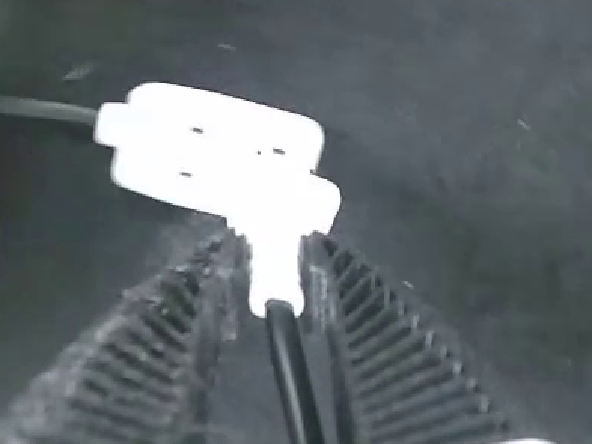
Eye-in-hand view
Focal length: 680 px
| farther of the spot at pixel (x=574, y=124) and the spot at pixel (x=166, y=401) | The spot at pixel (x=574, y=124) |
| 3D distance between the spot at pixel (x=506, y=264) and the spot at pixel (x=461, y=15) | 7cm |
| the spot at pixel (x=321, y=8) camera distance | 18cm |
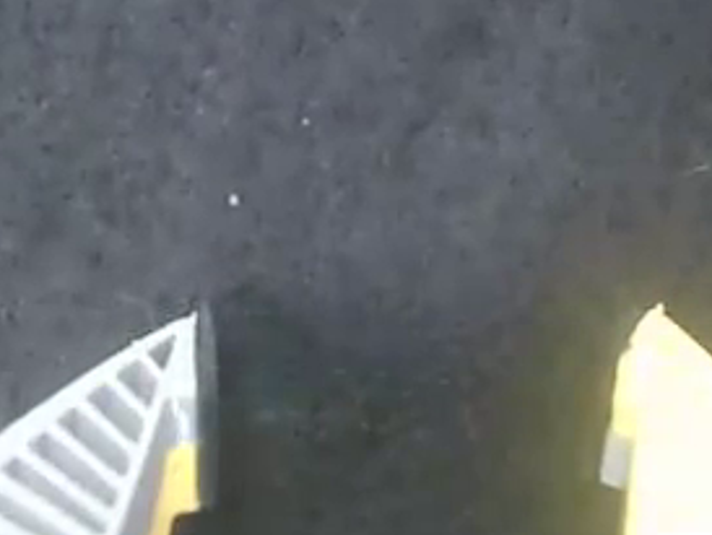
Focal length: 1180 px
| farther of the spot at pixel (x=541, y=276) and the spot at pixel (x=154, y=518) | The spot at pixel (x=541, y=276) |
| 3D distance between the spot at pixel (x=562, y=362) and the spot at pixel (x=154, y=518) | 5cm |
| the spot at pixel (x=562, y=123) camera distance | 12cm |
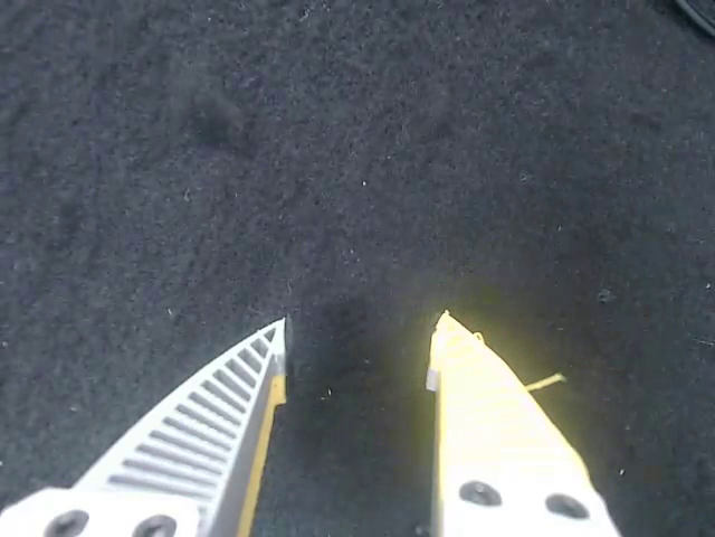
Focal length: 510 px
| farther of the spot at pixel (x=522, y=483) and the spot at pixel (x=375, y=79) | The spot at pixel (x=375, y=79) |
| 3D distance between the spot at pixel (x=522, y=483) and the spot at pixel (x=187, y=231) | 10cm |
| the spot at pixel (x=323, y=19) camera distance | 15cm |
